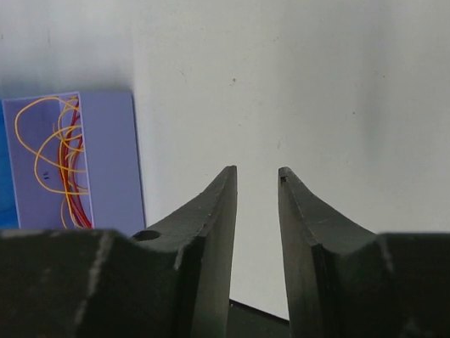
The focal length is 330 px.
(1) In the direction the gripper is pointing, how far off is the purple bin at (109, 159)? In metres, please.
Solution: about 0.140m
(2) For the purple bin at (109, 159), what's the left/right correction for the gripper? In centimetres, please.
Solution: left 17.3cm
